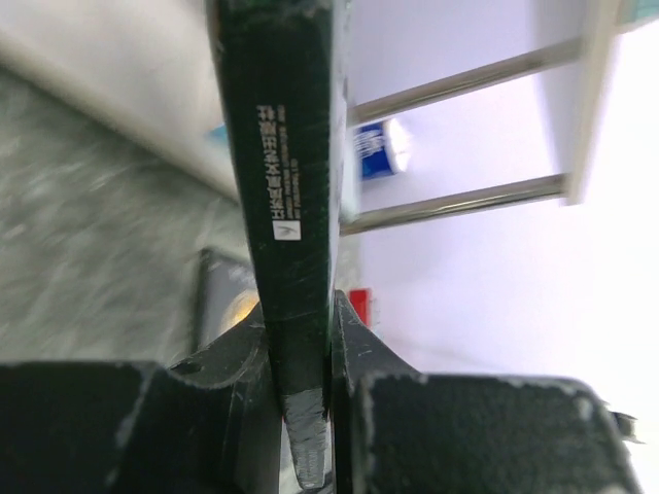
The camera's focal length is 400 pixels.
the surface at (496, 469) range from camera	3 cm
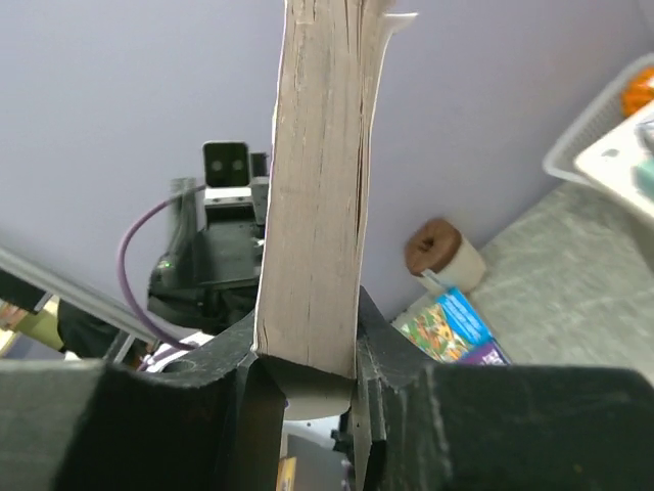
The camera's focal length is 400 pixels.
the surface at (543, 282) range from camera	67 cm
